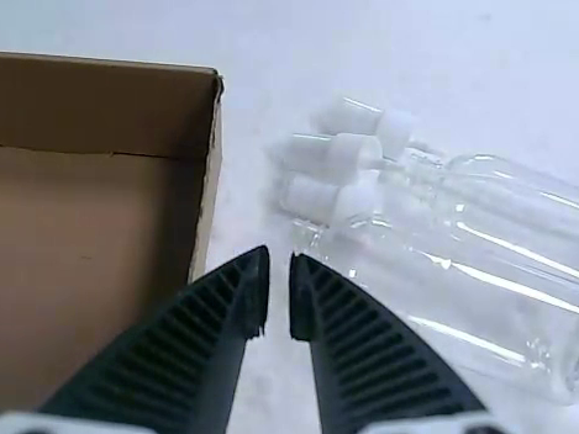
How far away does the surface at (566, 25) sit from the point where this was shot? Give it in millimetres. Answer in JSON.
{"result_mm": 353}
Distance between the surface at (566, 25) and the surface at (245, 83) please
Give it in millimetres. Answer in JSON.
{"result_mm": 217}
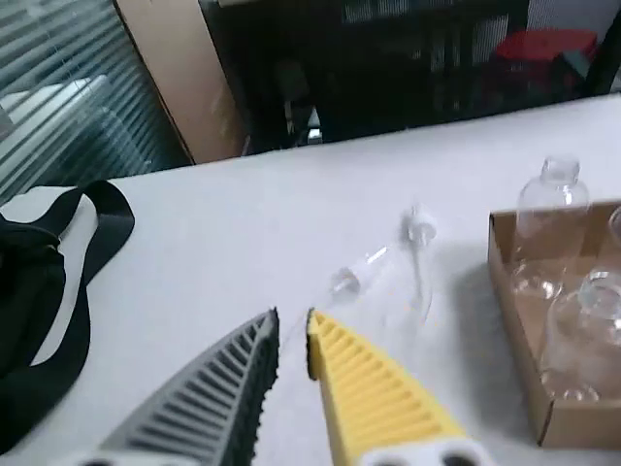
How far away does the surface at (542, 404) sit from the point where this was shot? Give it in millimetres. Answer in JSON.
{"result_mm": 233}
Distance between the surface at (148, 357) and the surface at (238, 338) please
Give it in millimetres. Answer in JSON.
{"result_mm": 287}
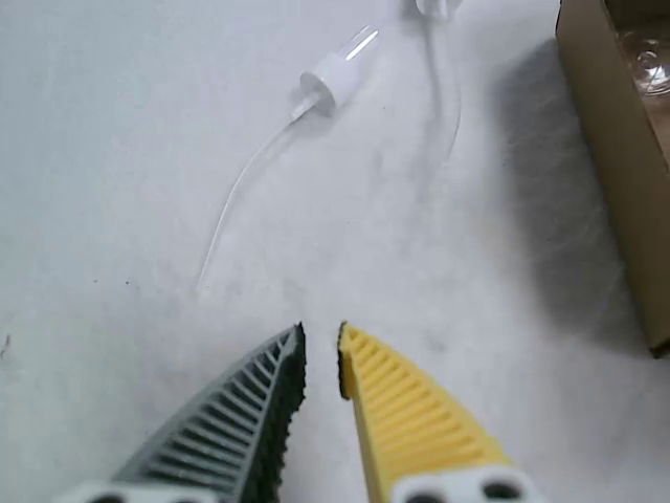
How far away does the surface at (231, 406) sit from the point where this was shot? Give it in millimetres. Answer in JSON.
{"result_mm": 102}
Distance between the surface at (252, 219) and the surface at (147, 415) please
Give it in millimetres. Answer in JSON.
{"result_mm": 93}
